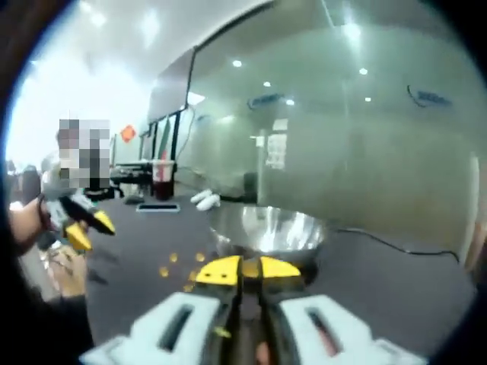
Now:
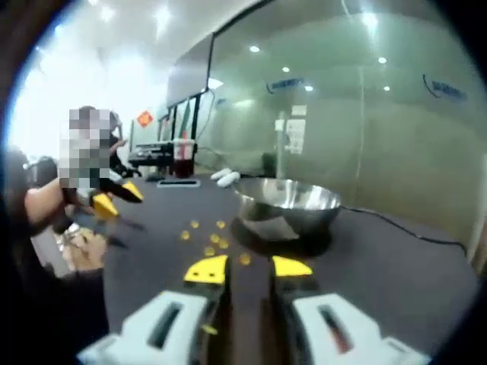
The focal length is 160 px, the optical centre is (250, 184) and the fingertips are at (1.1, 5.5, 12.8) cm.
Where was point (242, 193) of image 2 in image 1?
[218, 231]
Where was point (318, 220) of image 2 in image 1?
[302, 256]
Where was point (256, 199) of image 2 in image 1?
[233, 240]
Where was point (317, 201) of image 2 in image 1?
[300, 230]
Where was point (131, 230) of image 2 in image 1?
[109, 264]
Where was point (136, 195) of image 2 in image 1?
[109, 228]
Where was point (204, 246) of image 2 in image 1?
[184, 283]
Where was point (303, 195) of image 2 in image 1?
[285, 224]
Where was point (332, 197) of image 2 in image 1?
[316, 225]
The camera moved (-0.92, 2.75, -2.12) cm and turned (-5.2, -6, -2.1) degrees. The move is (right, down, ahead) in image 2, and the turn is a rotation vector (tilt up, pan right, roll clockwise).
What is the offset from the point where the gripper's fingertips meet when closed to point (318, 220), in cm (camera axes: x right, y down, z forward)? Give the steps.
Match in image 1: (302, 256)
Lens distortion: too large to triangulate
Estimated depth ≈ 19.8 cm
Right of the camera ≈ 9.2 cm
Down from the camera ≈ 5.0 cm
Offset = (right, down, depth) − fingertips = (9.2, 5.0, 19.8) − (1.1, 5.5, 12.8) = (8.1, -0.5, 7.0) cm
Would the fingertips close on that exact spot? no
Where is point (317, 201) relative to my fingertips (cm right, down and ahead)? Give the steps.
Match in image 1: (300, 230)
Lens distortion: too large to triangulate
Estimated depth ≈ 30.3 cm
Right of the camera ≈ 13.7 cm
Down from the camera ≈ 3.5 cm
Offset = (right, down, depth) − fingertips = (13.7, 3.5, 30.3) − (1.1, 5.5, 12.8) = (12.6, -2.0, 17.5) cm
Would the fingertips close on that exact spot? no
